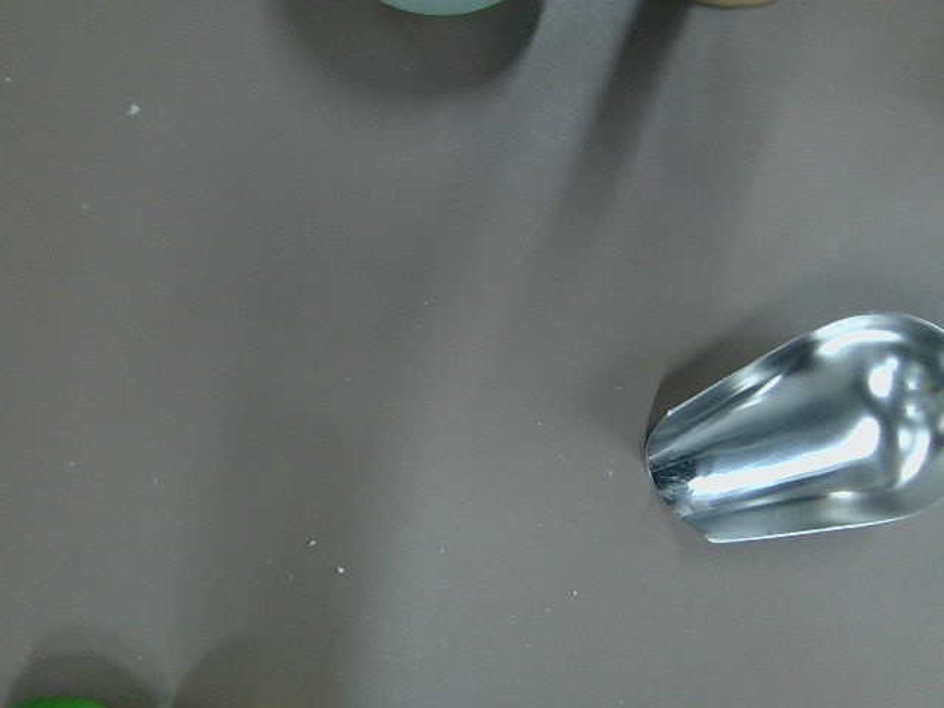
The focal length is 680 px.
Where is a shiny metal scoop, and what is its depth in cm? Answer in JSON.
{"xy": [817, 438], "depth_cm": 32.7}
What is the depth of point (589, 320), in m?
0.338
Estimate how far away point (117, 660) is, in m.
0.333
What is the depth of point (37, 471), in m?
0.330
